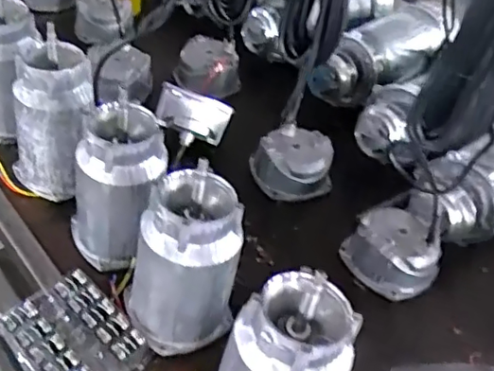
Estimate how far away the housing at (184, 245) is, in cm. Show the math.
Endpoints: (200, 158), (171, 355)
True size ≈ 24.4 cm
Size in the image = √((200 − 171)² + (355 − 158)²) = 199 px
Focal length ≈ 580 px
Distance from the camera = focal length × true size / size in the image = 580 × 24.4 / 199 = 71.1 cm
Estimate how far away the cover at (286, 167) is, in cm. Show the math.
Endpoints: (249, 160), (332, 160)
True size ≈ 14.5 cm
Size in the image = 332 − 249 = 83 px
Distance from the camera = focal length × true size / size in the image = 580 × 14.5 / 83 = 101.3 cm
